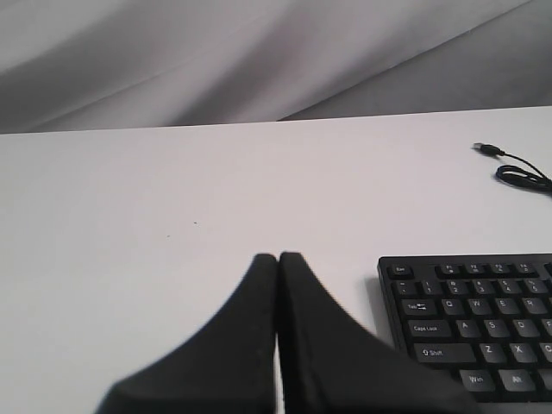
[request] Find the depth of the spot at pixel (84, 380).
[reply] 31.2 cm.
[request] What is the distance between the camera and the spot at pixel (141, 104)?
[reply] 74.1 cm.
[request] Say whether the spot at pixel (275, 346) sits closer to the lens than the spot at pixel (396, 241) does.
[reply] Yes.
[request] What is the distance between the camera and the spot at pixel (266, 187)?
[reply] 49.7 cm.
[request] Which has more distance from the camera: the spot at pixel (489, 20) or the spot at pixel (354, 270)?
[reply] The spot at pixel (489, 20).
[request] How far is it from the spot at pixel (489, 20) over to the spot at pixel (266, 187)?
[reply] 51.5 cm.
